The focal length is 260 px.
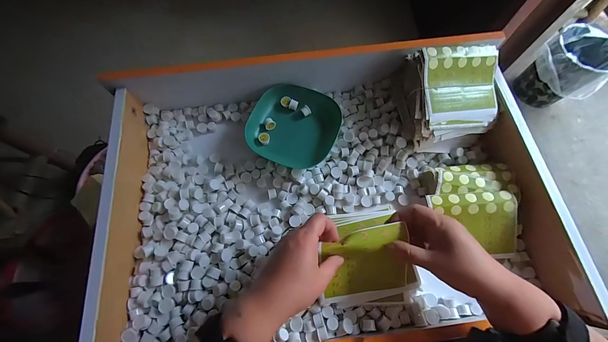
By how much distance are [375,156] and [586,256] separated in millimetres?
273

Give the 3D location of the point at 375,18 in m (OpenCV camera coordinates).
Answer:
(0.332, -0.711, 1.206)

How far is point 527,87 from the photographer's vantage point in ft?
3.49

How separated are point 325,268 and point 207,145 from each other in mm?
292

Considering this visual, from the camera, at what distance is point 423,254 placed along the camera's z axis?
284 millimetres

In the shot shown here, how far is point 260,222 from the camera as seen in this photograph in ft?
1.24

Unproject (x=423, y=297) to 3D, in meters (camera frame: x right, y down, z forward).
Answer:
(0.161, 0.171, 0.348)

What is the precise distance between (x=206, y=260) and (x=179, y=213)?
0.08 m

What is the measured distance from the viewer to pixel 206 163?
428 millimetres

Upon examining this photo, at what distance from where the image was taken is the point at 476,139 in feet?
1.41

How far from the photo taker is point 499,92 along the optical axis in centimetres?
38.5

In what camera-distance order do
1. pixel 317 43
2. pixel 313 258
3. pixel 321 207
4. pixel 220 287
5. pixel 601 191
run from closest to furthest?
pixel 313 258 → pixel 220 287 → pixel 321 207 → pixel 601 191 → pixel 317 43

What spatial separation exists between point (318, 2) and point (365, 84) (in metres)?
1.03

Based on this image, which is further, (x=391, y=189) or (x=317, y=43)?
(x=317, y=43)

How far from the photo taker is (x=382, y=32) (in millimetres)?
1230

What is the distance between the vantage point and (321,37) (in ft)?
4.46

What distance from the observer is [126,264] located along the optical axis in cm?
34.4

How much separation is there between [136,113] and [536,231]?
2.008 ft

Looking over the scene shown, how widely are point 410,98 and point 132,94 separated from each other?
431mm

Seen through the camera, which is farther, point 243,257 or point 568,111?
point 568,111

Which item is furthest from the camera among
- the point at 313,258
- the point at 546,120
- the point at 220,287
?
the point at 546,120

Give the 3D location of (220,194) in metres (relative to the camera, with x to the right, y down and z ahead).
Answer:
(-0.130, 0.037, 0.403)

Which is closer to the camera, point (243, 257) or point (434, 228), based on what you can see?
point (434, 228)
